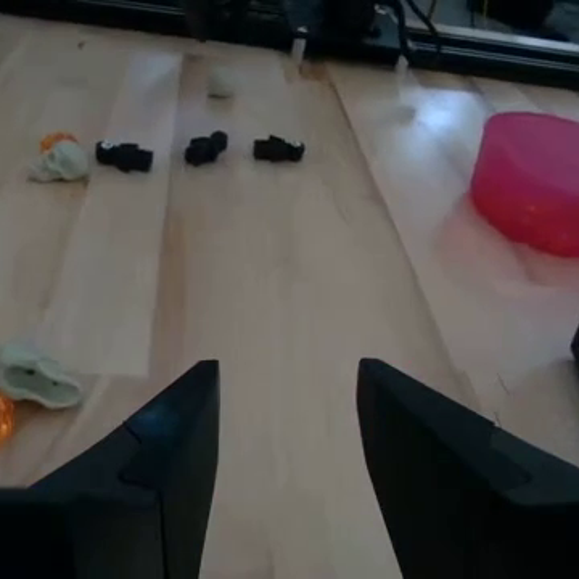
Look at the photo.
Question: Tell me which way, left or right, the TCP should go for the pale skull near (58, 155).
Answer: Looks like left.

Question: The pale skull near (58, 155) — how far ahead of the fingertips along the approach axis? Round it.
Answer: That'd be 21 cm.

